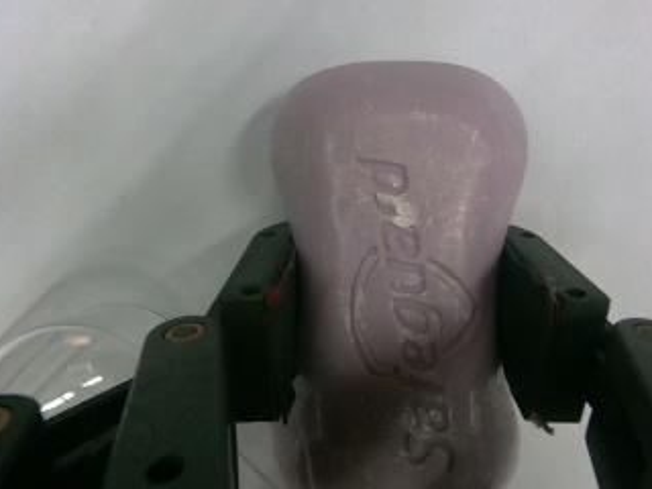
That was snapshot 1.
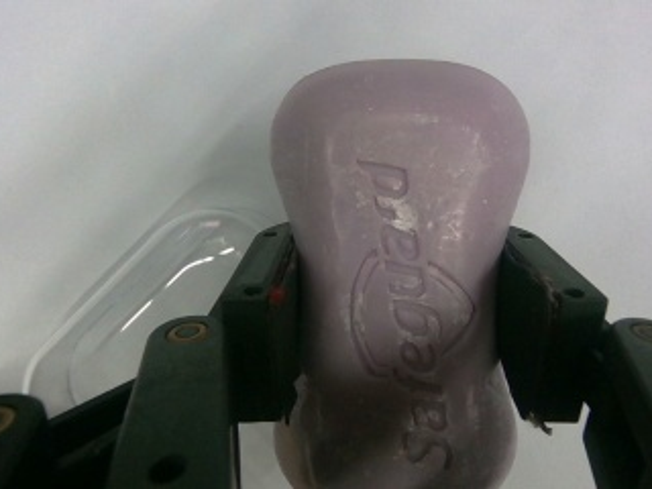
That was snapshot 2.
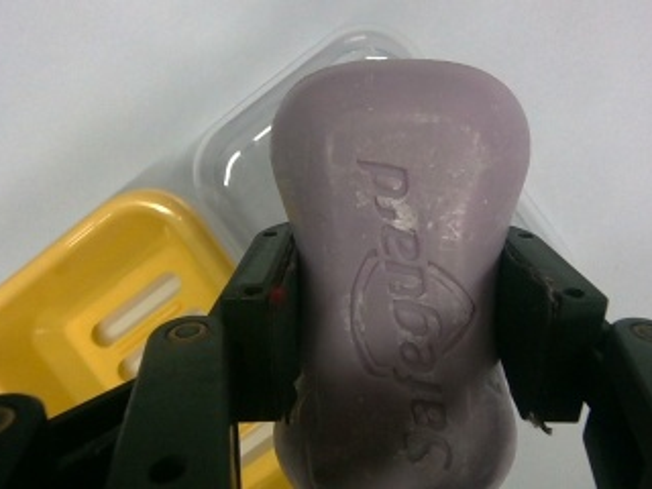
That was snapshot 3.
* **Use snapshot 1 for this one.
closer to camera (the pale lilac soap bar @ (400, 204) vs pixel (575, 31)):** pale lilac soap bar @ (400, 204)
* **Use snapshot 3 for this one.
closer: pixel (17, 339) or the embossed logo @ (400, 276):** embossed logo @ (400, 276)
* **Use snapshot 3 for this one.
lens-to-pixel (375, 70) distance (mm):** 73
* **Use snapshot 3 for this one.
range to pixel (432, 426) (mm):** 70
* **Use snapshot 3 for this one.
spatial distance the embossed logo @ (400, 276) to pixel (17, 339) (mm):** 159
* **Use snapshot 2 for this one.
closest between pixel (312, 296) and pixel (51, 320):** pixel (312, 296)
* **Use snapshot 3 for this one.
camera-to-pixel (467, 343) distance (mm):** 71
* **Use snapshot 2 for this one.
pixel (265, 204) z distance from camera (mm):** 146
